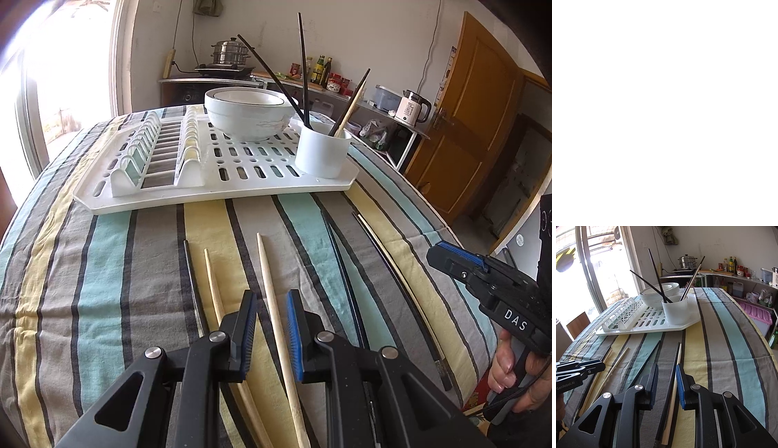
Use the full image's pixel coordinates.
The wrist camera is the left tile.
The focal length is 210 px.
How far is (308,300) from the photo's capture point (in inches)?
6.39

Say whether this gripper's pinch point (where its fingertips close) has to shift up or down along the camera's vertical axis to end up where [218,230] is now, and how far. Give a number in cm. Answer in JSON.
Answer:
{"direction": "up", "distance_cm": 4.5}

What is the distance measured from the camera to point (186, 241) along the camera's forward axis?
174 mm

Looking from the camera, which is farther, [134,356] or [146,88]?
[146,88]

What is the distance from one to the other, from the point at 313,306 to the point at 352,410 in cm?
11.8

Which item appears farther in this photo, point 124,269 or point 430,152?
point 430,152

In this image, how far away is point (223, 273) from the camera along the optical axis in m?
0.16

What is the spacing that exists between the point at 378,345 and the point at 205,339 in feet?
0.46

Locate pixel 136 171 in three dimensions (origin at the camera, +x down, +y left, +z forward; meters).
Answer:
(-0.085, 0.164, 0.205)

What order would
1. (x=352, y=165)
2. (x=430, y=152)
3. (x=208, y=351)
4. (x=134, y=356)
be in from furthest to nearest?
(x=430, y=152) → (x=352, y=165) → (x=134, y=356) → (x=208, y=351)

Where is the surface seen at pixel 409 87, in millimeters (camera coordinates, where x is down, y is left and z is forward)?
(-1231, -1093, 1092)

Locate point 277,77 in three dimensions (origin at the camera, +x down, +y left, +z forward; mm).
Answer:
(-977, -28, 985)

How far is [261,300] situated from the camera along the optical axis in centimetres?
15.6

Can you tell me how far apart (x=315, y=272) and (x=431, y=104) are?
4.786ft

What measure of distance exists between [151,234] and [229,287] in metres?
0.09

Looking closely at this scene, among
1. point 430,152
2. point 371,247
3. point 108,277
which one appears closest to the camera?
point 108,277

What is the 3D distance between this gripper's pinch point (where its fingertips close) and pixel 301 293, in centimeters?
4.2

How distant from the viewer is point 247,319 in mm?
92

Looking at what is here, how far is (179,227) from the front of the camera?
185mm

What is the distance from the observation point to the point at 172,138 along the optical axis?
0.30 metres

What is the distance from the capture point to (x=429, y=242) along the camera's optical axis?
0.821ft

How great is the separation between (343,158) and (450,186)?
69.22 inches

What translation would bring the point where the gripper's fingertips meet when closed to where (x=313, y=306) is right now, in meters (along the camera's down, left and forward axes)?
(0.016, -0.031, 0.029)

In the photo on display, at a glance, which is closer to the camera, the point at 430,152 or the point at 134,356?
the point at 134,356

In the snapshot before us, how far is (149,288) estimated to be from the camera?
141mm

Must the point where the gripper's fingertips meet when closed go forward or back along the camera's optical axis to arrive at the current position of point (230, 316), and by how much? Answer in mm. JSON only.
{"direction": "back", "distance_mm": 35}
